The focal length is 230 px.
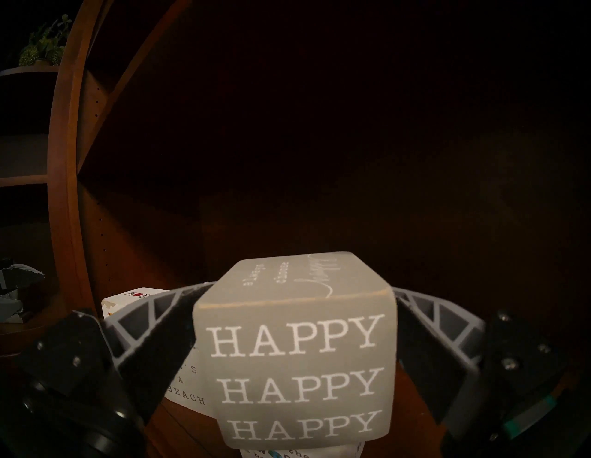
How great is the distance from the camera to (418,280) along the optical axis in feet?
0.967

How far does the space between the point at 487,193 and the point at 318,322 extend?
0.283 metres

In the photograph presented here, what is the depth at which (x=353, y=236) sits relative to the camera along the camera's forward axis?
34.7 centimetres

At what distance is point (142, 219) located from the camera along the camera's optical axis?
19.00 inches

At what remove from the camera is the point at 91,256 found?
39.4 cm

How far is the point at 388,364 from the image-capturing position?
0.241ft

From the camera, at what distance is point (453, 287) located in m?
0.268

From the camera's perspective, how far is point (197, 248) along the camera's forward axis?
59.5cm

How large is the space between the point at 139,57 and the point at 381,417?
236 mm

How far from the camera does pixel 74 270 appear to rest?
362 millimetres

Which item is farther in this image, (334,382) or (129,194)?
(129,194)

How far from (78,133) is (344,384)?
58.3 centimetres

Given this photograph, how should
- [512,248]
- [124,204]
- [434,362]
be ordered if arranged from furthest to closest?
[124,204], [512,248], [434,362]

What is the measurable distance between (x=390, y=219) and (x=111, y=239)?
0.533 meters

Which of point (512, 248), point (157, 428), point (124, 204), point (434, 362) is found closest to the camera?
point (434, 362)

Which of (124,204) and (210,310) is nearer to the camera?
(210,310)

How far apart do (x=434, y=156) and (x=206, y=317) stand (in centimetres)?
30.8

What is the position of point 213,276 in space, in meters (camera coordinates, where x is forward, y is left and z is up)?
(0.598, 0.215, -0.141)

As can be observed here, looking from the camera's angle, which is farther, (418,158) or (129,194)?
(129,194)

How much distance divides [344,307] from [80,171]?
0.491m

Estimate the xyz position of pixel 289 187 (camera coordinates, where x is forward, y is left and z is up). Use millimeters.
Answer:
(411, 5, 69)

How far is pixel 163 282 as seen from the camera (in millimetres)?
516

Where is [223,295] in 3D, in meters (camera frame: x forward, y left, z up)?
(0.079, 0.025, -0.025)
